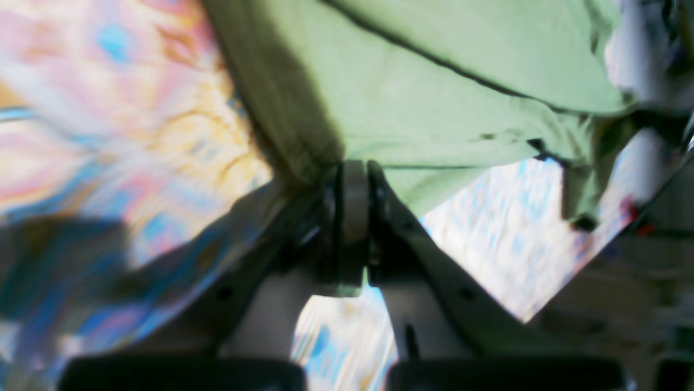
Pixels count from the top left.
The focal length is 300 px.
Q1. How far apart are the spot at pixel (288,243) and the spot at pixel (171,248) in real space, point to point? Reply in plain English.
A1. A straight line from the spot at pixel (288,243) to the spot at pixel (171,248) would be 7.1 cm long.

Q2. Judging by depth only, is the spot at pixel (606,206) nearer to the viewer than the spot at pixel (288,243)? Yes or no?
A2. No.

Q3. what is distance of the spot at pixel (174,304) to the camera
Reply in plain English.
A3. The distance from the camera to the spot at pixel (174,304) is 12.3 cm.

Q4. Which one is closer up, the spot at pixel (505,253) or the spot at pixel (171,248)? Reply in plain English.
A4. The nearer to the camera, of the spot at pixel (505,253) and the spot at pixel (171,248), is the spot at pixel (171,248).

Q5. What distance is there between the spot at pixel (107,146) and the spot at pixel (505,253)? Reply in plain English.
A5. The estimated distance from the spot at pixel (505,253) to the spot at pixel (107,146) is 31.4 cm.

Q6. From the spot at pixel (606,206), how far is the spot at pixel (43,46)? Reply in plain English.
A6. The distance from the spot at pixel (606,206) to the spot at pixel (43,46) is 67.0 cm.

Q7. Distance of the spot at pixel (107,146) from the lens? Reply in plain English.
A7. The spot at pixel (107,146) is at a depth of 10.7 cm.

